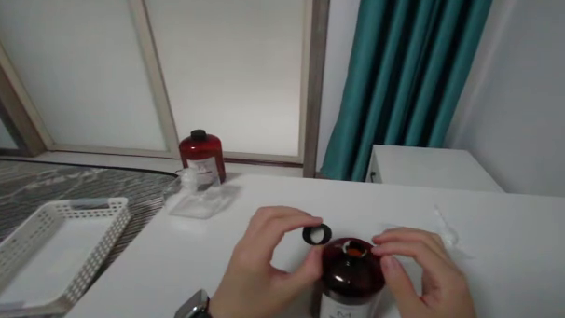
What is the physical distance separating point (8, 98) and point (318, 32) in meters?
1.929

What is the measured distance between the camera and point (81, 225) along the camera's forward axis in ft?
2.638

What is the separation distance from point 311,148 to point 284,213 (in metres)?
1.302

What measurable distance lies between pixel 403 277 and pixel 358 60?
99.1cm

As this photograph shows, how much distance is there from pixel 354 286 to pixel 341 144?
112.1cm

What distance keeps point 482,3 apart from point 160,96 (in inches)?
62.89

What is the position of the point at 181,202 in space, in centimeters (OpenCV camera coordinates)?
(-17.7, 9.8, 58.1)

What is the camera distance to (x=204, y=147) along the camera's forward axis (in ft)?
1.847

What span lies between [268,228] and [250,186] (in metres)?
0.334

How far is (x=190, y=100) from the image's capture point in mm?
1828

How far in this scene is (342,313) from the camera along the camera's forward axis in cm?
33.1

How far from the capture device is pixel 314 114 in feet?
4.692

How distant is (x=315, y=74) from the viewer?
1.239 meters

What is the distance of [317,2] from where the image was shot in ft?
3.173

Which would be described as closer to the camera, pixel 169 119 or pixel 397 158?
pixel 397 158

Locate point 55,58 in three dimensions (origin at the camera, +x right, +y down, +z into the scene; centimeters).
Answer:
(-120.5, -70.8, 156.9)

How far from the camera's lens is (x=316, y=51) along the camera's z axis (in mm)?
1128

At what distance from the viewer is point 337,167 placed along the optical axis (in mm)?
1534

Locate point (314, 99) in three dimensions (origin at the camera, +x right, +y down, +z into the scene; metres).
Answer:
(0.150, -0.371, 1.347)
